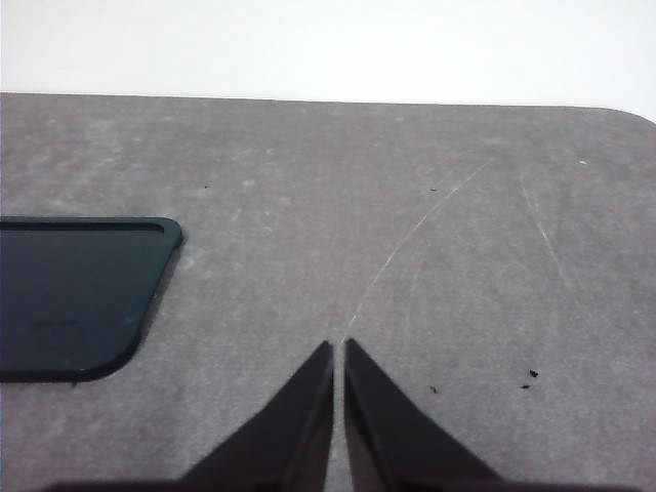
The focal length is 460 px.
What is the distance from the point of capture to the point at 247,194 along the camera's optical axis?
44.1cm

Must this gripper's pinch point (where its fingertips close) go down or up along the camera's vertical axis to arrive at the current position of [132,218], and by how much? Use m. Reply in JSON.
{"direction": "up", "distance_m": 0.051}

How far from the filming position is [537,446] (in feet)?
0.76

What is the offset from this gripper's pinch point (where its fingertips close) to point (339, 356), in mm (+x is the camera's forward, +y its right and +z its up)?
(153, 1, -37)

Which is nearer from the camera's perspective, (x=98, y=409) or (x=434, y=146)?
(x=98, y=409)

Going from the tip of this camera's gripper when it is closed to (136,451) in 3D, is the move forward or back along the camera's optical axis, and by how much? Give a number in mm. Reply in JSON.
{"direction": "forward", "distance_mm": 97}

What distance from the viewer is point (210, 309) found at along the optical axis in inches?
12.05

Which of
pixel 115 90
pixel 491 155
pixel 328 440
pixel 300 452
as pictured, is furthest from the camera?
pixel 115 90

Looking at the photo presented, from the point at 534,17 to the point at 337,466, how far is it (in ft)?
2.16

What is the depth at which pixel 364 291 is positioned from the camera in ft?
1.07

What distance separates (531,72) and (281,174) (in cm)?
43.9

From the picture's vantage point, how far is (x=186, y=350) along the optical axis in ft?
0.90

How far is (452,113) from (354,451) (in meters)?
0.64

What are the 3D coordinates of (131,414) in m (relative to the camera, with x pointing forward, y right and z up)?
(0.237, -0.104, -0.087)

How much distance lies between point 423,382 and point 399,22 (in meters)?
0.54

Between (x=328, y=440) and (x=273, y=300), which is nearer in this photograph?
(x=328, y=440)

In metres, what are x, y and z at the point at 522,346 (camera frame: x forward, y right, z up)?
(0.288, 0.116, -0.064)

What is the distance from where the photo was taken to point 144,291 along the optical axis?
307 mm

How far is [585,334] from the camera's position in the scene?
0.987 feet

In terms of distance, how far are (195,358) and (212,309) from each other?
4.3cm

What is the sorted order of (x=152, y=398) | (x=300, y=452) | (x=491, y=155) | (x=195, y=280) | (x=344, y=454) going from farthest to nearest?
(x=491, y=155)
(x=195, y=280)
(x=152, y=398)
(x=344, y=454)
(x=300, y=452)

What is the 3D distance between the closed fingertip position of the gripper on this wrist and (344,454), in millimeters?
123

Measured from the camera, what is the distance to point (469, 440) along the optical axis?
23.3 cm

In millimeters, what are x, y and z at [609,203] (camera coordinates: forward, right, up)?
(456, 268, 41)

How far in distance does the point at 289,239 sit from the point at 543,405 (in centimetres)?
21.8

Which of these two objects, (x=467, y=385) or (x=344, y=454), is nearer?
(x=344, y=454)

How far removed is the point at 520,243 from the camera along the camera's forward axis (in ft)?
1.28
